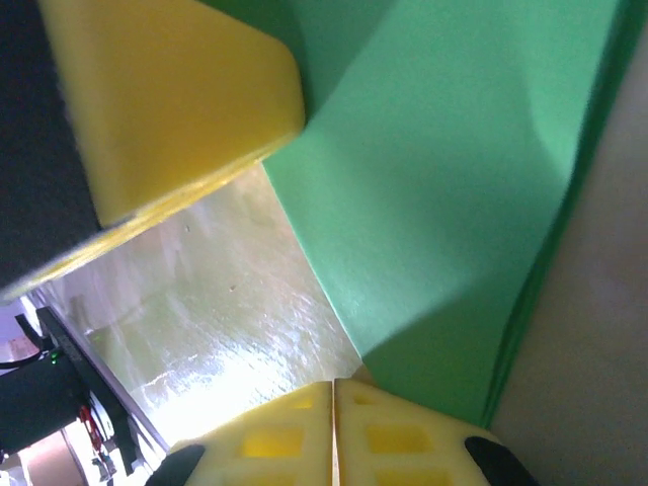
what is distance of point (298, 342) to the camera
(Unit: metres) Point (298, 342) sits about 0.099 m away.
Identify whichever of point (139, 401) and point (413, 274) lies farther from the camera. Point (139, 401), I'd say.
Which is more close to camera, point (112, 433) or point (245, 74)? point (245, 74)
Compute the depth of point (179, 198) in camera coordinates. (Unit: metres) It's 0.062 m away.
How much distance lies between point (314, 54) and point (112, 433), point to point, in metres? Estimated: 0.317 m.
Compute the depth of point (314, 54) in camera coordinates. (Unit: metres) It's roughly 0.069 m from the lens.
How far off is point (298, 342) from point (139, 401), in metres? About 0.188 m apart.
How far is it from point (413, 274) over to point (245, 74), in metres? My estimate is 0.043 m.
